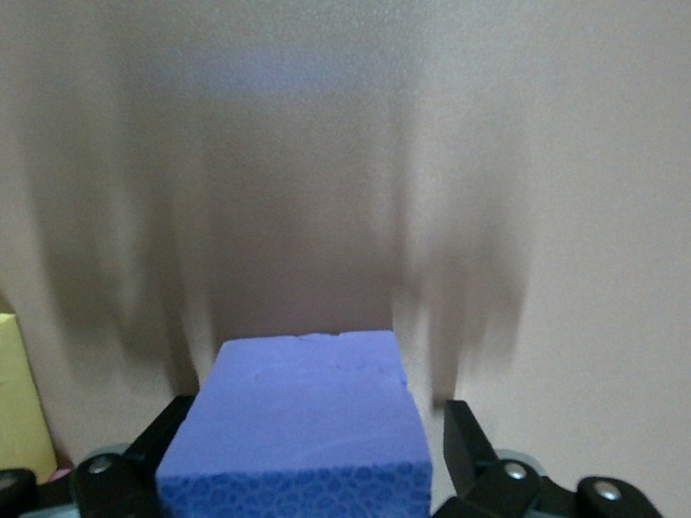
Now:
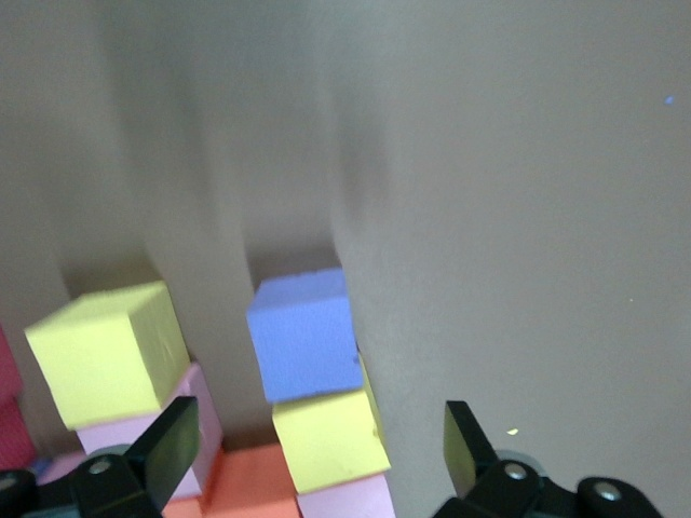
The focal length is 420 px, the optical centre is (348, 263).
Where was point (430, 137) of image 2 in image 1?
[634, 100]
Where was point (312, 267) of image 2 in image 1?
[327, 328]
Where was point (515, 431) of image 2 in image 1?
out of view
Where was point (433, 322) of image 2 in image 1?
[534, 457]
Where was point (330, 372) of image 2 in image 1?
out of view
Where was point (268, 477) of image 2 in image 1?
out of view
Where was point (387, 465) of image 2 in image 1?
out of view
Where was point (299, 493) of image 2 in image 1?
out of view
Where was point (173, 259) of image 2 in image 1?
[34, 268]
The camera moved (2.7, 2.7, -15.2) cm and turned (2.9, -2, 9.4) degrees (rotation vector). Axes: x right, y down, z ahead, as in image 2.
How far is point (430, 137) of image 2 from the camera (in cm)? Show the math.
Match in image 1: (634, 100)
Lens distortion: small
Corrected for the turn = (634, 100) rotated by (-2.9, 2, -9.4) degrees = (620, 75)
Disparity in x = 620 - 430 = 190 px
Pixels from centre = 620 - 348 = 272 px
Depth = (focal length * move right - pixels from centre * move ahead) / disparity = (420 * 2.7 - 272 * (-15.2)) / 190 = (1134 - (-4134.4)) / 190 = 5268.4 / 190 = 27.7 cm
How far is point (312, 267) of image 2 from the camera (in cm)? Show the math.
Match in image 1: (327, 328)
Lens distortion: small
Corrected for the turn = (327, 328) rotated by (-2.9, 2, -9.4) degrees = (354, 351)
Disparity in y = 351 - 267 = 84 px
Pixels from centre = 351 - 263 = 88 px
Depth = (focal length * move down - pixels from centre * move ahead) / disparity = (420 * 2.7 - 88 * (-15.2)) / 84 = (1134 - (-1337.6)) / 84 = 2471.6 / 84 = 29.4 cm
